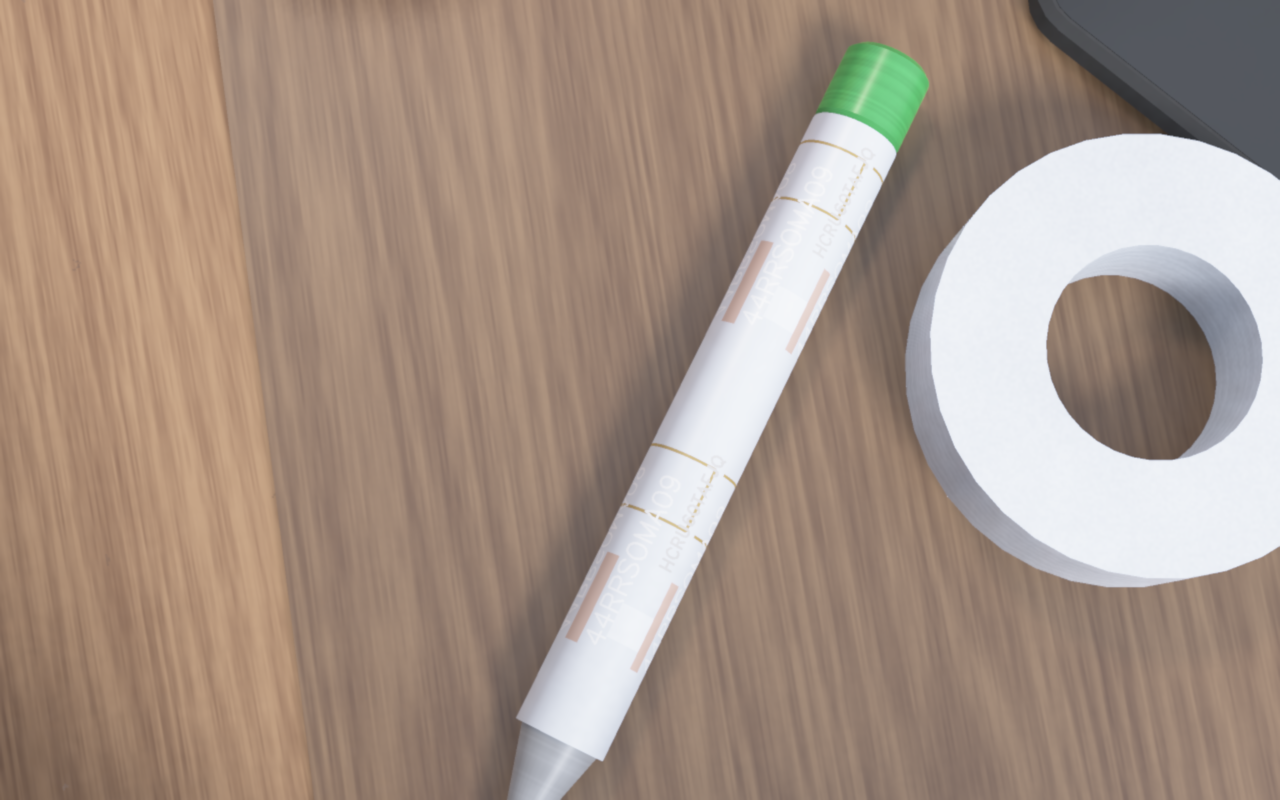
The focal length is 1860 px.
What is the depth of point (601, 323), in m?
0.29
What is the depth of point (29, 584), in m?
0.28
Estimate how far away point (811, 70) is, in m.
0.29
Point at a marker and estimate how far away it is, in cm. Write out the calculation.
Location: (714, 421)
Edge pixels: (669, 408), (753, 449)
Size in the image = sqrt((753 - 669)**2 + (449 - 408)**2) = 93 px
Real size ~ 1.4 cm
Depth = focal length * real size / size in the image = 1860 * 1.4 / 93 = 28.0 cm
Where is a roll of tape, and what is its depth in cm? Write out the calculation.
Location: (1011, 405)
Edge pixels: (1092, 140), (1092, 583)
Size in the image = 583 - 140 = 443 px
Real size ~ 6.5 cm
Depth = focal length * real size / size in the image = 1860 * 6.5 / 443 = 27.3 cm
